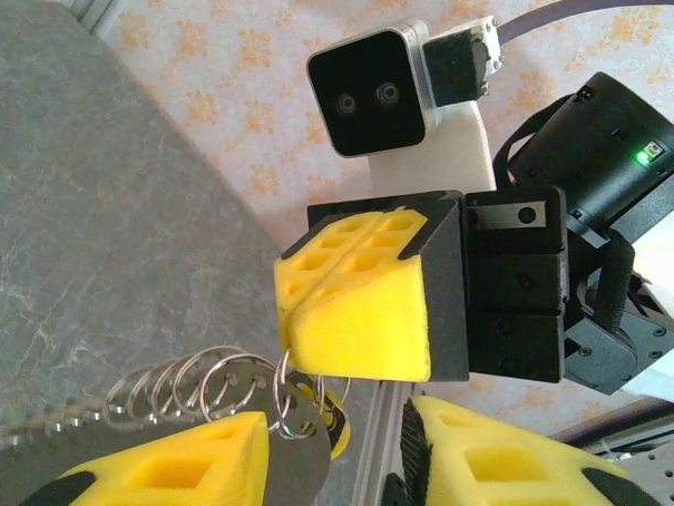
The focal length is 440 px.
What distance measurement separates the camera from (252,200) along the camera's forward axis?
0.707 meters

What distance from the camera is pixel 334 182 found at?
2.177 feet

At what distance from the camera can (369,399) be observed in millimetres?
642

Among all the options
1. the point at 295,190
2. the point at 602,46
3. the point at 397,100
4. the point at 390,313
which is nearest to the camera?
the point at 390,313

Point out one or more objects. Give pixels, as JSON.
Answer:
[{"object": "flat grey holed metal strip", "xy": [296, 451]}, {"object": "rings", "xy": [202, 385]}]

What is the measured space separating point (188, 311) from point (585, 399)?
2.108 ft

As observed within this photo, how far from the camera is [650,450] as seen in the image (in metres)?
0.649

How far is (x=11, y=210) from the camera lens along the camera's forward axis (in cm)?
37.6

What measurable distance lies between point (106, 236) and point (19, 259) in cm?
8.9

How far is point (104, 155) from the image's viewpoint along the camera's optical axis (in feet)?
1.630

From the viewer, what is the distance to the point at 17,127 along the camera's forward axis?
42.6cm

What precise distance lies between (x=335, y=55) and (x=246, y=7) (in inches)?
20.37

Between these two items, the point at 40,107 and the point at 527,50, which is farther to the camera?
the point at 527,50

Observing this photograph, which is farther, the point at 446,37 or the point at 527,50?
the point at 527,50

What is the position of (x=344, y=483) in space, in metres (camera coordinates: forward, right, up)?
(0.505, 0.009, -0.268)

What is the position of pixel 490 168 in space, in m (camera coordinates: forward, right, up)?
(0.168, 0.059, 0.032)

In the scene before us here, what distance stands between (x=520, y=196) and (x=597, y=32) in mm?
494

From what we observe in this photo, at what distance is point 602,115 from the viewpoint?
19.5 centimetres
